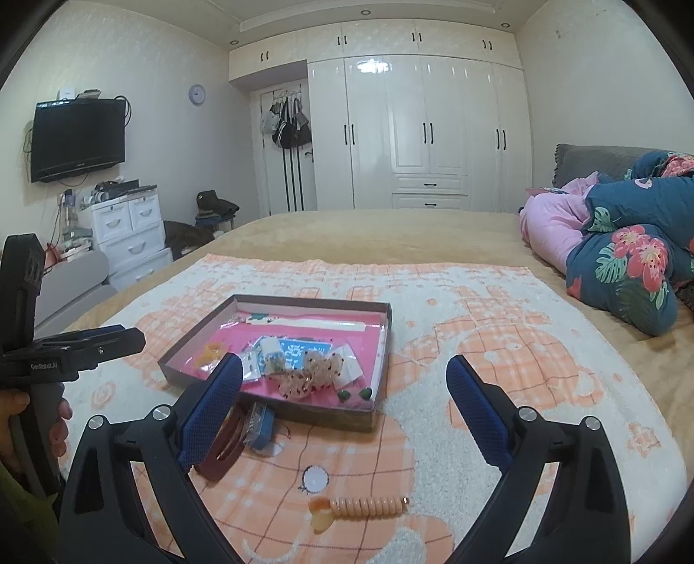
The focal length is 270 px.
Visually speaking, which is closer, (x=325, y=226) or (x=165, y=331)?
(x=165, y=331)

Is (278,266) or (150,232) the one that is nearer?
(278,266)

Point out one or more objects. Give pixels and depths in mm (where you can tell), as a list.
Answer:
- white wardrobe [416, 130]: 2268 mm
- peach coil hair tie [364, 506]
- shallow brown box [274, 403]: 255 mm
- wall TV [78, 139]
- bagged comb clip [260, 425]: 229 mm
- maroon hair clip [223, 447]: 208 mm

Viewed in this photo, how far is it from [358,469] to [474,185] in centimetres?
279.2

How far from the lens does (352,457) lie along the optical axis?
0.720ft

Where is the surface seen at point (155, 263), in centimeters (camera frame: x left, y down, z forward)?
(122.0, -14.5, 140.3)

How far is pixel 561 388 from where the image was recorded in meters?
0.243

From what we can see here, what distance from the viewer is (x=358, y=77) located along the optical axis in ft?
6.963

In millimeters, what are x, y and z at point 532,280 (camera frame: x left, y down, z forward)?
(-473, -12, 551)

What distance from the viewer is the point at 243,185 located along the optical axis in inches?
117.51

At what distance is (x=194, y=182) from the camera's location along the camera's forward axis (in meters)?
2.142

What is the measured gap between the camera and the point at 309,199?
3254 mm

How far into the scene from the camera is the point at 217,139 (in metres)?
2.350

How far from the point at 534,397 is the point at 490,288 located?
1.066ft

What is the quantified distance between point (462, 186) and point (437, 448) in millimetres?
2706

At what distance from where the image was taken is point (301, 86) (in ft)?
8.630

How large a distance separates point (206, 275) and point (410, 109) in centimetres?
251.0

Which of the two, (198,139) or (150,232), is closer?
(150,232)
